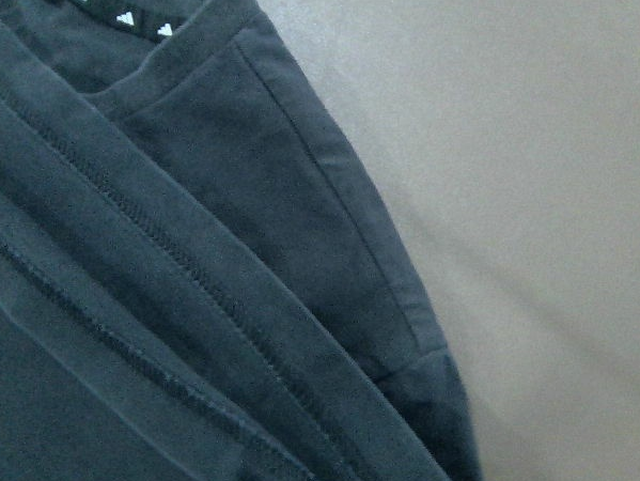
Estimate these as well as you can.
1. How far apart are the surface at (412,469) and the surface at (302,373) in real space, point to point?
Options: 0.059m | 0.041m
0.041m
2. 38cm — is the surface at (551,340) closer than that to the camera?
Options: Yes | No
Yes
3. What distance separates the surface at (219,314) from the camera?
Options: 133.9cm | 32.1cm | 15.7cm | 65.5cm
15.7cm
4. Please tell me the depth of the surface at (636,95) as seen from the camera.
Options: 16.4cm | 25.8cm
16.4cm
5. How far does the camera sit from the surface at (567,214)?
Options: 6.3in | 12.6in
6.3in
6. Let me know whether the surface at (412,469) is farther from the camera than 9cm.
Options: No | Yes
Yes
